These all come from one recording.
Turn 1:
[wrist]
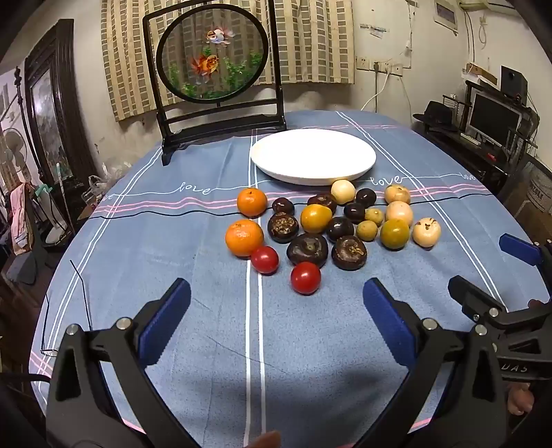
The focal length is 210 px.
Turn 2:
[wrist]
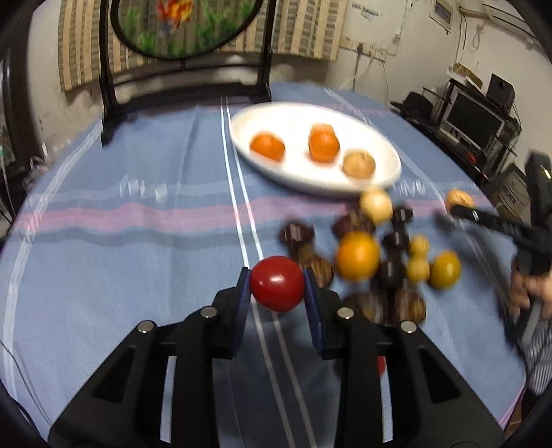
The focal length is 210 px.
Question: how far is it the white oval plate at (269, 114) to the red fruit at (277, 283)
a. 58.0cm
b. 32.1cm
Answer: b.

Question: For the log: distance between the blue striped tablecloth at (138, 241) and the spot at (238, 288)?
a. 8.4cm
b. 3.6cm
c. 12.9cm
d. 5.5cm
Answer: c.

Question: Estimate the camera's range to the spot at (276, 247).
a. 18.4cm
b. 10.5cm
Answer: a.

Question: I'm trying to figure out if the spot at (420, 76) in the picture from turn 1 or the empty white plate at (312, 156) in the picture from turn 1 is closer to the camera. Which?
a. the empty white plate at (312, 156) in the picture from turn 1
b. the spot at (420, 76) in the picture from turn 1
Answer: a.

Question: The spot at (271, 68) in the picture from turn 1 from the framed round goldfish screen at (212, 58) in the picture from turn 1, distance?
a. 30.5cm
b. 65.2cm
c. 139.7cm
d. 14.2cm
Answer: b.

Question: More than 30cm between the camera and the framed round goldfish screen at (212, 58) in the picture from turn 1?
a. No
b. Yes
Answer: b.

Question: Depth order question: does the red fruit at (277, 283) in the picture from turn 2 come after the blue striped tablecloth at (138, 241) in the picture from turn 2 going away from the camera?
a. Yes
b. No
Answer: b.

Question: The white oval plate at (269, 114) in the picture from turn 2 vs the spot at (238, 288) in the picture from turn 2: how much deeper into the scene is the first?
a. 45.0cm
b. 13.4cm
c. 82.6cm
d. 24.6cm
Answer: d.

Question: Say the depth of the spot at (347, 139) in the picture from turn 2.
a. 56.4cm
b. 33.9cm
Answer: b.

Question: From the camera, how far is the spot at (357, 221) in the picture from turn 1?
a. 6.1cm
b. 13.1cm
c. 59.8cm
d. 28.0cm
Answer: d.

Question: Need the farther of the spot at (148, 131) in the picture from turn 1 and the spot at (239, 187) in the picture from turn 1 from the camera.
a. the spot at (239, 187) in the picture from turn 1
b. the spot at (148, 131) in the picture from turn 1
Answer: b.

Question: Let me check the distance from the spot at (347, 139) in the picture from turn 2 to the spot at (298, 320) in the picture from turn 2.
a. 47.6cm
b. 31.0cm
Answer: b.

